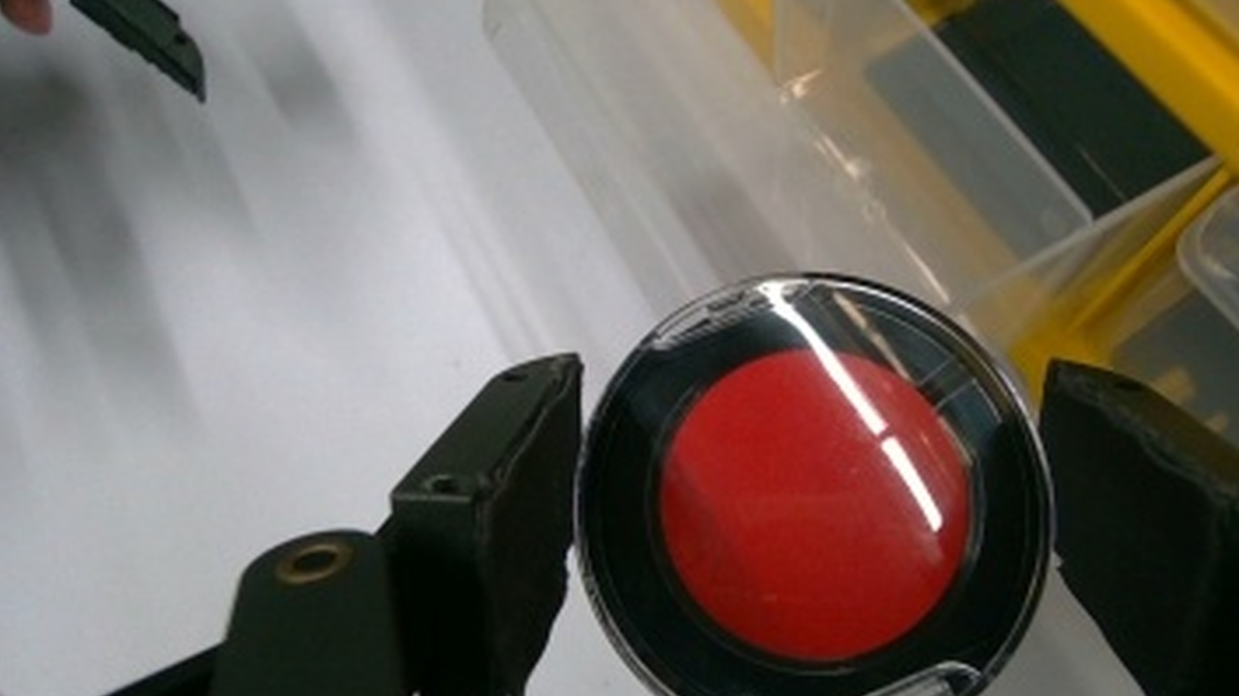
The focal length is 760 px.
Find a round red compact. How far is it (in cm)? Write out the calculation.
Location: (813, 533)
Edges: (579, 515), (1048, 515)
Apparent size = 1048 - 579 = 469 px
Physical size ~ 5.1 cm
Distance from the camera = focal length * physical size / apparent size = 760 * 5.1 / 469 = 8.3 cm
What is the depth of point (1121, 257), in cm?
17.8
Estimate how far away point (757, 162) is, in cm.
26.7
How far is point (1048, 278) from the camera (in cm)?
15.7
